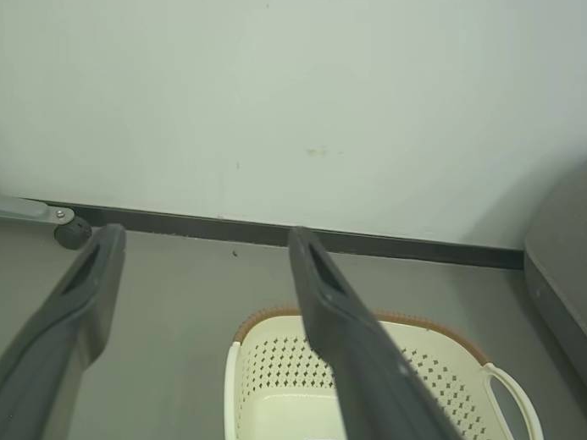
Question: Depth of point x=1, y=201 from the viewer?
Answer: 658 millimeters from the camera.

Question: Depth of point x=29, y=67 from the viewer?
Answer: 574 millimeters from the camera.

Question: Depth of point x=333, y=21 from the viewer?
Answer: 591 millimeters from the camera.

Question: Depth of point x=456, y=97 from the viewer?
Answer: 675 millimeters from the camera.

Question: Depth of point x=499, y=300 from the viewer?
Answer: 829 millimeters from the camera.

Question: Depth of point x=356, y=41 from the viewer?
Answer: 612 millimeters from the camera.

